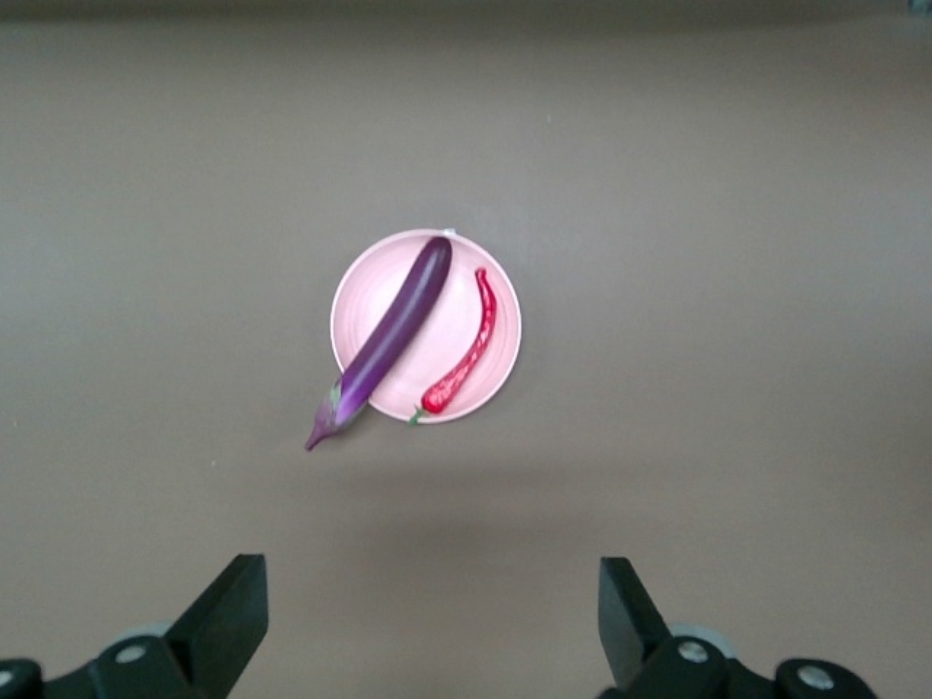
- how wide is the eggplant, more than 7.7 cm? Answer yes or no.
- no
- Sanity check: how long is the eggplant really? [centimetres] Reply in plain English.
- Somewhere around 23.9 cm.
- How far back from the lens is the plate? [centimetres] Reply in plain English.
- It's roughly 58.8 cm from the lens.
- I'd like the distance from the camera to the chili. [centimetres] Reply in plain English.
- Its depth is about 59.1 cm.
